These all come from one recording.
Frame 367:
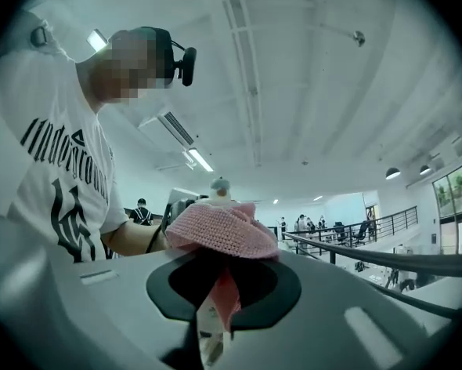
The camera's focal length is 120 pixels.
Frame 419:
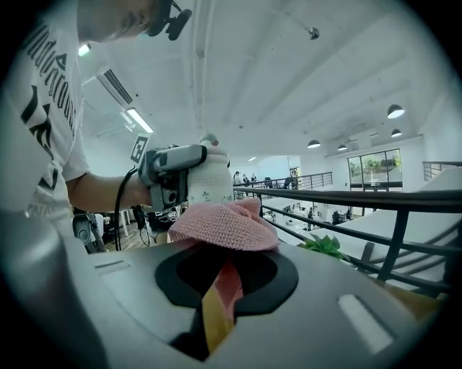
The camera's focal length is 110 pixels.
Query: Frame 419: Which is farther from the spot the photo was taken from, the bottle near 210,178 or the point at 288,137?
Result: The point at 288,137.
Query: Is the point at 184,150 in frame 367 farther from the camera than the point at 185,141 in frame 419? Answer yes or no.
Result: No.
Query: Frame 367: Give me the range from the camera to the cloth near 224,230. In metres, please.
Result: 0.09 m.
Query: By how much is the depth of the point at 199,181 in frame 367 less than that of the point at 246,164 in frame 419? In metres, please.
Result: 1.00 m.
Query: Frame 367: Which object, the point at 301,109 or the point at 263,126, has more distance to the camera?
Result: The point at 263,126.
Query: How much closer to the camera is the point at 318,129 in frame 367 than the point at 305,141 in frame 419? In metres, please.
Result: 2.60 m.
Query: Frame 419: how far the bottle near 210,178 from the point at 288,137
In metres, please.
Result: 6.11 m.
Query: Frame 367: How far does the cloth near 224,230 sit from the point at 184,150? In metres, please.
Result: 2.80 m.
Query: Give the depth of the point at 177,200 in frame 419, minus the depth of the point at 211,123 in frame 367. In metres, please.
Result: -2.41 m.
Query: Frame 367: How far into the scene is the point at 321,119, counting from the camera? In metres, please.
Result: 2.37 m.
